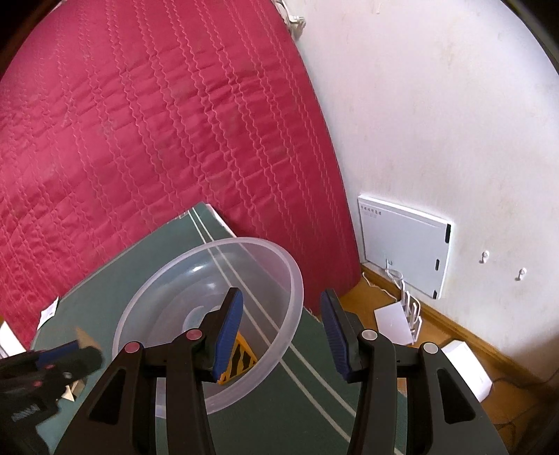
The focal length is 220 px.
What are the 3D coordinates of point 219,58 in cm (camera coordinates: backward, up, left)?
(-46.9, 54.2, 18.3)

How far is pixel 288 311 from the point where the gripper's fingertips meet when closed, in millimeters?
30

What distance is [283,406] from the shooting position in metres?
0.12

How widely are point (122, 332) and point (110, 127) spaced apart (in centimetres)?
55.8

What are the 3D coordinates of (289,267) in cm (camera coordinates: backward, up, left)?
(-19.5, -2.8, -0.9)

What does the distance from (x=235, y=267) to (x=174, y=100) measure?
529mm

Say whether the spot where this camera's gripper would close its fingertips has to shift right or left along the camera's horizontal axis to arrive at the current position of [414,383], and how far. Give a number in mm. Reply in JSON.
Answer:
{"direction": "right", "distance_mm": 49}

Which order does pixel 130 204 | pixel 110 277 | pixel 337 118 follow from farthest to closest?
pixel 337 118
pixel 130 204
pixel 110 277

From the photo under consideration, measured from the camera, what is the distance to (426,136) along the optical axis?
421mm

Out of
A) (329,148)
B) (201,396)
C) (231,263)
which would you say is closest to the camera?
(201,396)

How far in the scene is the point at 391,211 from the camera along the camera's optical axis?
0.67m

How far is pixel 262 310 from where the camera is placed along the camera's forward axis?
0.21 metres

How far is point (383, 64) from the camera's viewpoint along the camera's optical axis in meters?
0.39

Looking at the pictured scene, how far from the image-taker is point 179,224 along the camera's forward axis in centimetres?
48.8

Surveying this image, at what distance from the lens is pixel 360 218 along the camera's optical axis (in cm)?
85.3

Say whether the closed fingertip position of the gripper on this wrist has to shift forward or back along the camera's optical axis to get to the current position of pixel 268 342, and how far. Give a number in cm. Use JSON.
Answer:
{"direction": "forward", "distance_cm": 4.3}

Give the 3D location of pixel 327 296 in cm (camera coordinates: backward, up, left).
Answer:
(-10.3, -3.0, -2.4)

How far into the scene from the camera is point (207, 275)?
275mm

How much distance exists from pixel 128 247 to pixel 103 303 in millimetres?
263

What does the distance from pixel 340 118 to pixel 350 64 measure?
0.694 ft

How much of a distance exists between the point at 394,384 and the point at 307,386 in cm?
10.5

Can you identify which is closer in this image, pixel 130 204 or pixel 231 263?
pixel 231 263

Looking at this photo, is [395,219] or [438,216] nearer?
[438,216]

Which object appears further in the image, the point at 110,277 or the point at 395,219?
the point at 395,219

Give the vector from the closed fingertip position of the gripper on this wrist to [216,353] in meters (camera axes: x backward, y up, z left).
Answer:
(0.060, -0.006, 0.025)

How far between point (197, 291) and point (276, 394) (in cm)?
16.9

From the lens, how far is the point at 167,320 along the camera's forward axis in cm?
22.4
